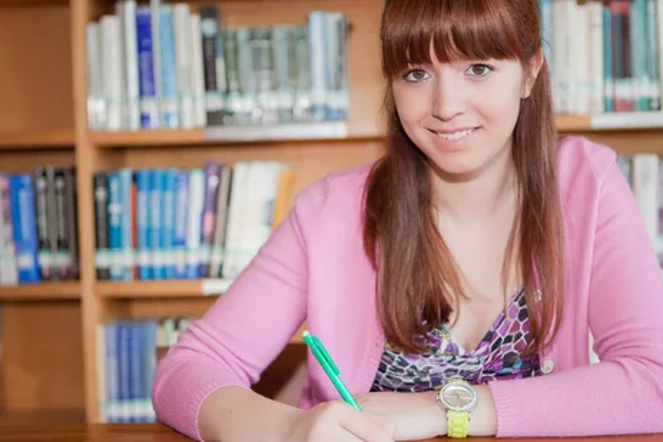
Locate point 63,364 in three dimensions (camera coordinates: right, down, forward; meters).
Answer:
(-0.84, 0.45, 2.89)

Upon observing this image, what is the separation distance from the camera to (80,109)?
2468mm

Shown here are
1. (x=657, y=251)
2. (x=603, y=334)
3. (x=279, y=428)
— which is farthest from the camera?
(x=657, y=251)

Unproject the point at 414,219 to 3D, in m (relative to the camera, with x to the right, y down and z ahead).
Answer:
(0.13, 0.00, 1.40)

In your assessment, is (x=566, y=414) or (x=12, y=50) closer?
(x=566, y=414)

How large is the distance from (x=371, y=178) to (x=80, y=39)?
1338 millimetres

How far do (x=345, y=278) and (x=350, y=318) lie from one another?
0.06 meters

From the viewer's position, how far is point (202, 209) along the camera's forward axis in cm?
251

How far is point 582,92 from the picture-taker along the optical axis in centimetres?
240

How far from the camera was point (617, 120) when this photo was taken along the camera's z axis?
2.36 m

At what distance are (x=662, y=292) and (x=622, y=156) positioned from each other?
129cm

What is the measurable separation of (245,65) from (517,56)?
131 cm

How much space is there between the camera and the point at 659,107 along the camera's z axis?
2.39 metres

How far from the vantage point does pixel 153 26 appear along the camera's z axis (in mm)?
2472

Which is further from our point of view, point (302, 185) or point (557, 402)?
point (302, 185)

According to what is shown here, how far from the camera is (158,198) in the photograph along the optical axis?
2.51 metres

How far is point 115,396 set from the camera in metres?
2.54

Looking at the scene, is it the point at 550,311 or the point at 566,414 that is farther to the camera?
the point at 550,311

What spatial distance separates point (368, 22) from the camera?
275 cm

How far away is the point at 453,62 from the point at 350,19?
159 centimetres

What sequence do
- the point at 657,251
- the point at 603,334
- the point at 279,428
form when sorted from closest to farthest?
1. the point at 279,428
2. the point at 603,334
3. the point at 657,251

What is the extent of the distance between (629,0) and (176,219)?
1.34 metres

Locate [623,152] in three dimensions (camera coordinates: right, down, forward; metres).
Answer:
(0.86, -0.20, 2.73)
